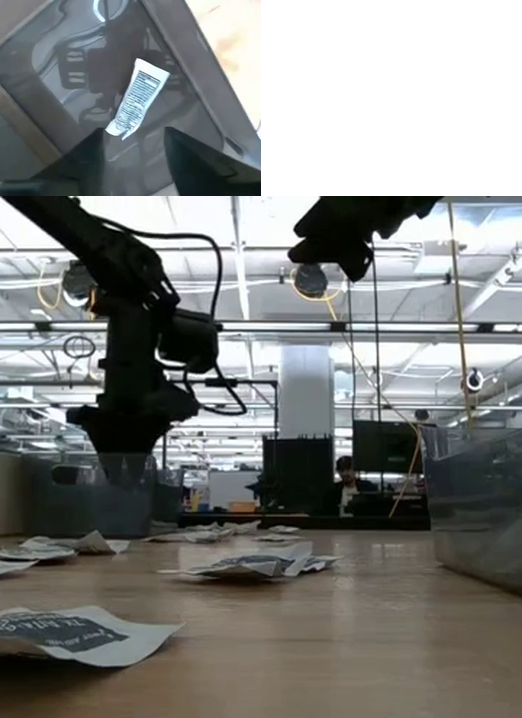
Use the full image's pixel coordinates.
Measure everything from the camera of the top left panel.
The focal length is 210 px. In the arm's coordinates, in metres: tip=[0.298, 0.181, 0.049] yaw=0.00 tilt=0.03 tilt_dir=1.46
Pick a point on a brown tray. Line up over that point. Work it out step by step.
Brown tray: pixel (36, 64)
Where the gripper would land: (128, 105)
Gap right in the image ≈ -0.068 m
Gap up in the image ≈ 0.028 m
Image right, in the arm's axes = (cos(yaw), sin(yaw)) = (cos(0.00), sin(0.00)) = (1.000, 0.000)
Image up, in the arm's axes = (-sin(yaw), cos(yaw)) = (0.000, 1.000)
Move = gap right · image right + gap up · image up = -0.068 · (1.000, 0.000) + 0.028 · (0.000, 1.000) = (-0.068, 0.028) m
Goal = tip + move = (0.298, 0.181) + (-0.068, 0.028) = (0.230, 0.209) m
Length of the move = √((-0.068)² + 0.028²) = 0.074 m
Lined up before the move (within 0.02 m)? 0.074 ≥ 0.02, so no
